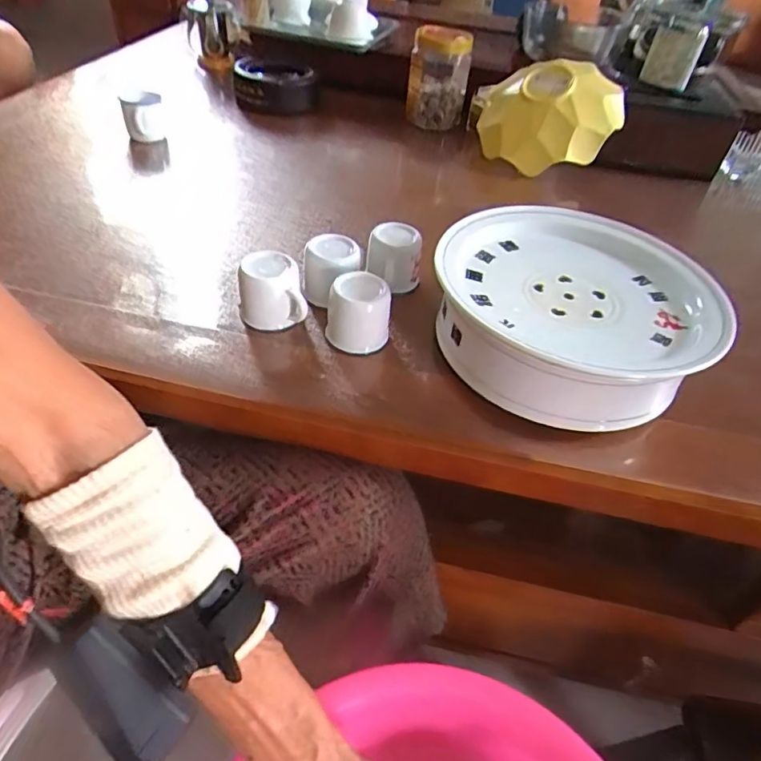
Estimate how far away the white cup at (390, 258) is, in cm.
52.5
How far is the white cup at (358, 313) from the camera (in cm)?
45.5
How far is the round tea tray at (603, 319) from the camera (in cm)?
45.7
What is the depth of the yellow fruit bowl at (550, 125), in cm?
77.3
